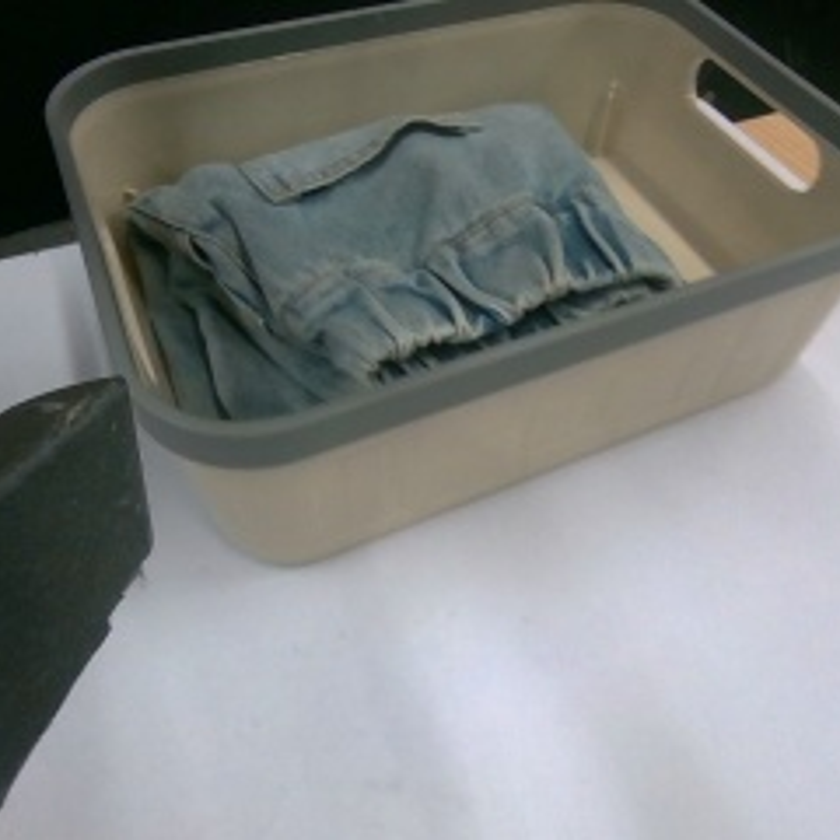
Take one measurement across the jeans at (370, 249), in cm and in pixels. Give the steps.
Physical size ≈ 18.3 cm
Edges: (152, 322), (597, 174)
Size in the image = √((597 - 152)² + (322 - 174)²) = 469 px
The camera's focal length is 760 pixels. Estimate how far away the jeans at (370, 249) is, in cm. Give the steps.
Depth = focal length · physical size / size in the image = 760 · 18.3 / 469 = 29.7 cm
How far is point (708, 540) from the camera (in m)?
0.274
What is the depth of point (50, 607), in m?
0.072
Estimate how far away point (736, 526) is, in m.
0.278
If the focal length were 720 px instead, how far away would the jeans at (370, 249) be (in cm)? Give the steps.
Depth = focal length · physical size / size in the image = 720 · 18.3 / 469 = 28.1 cm
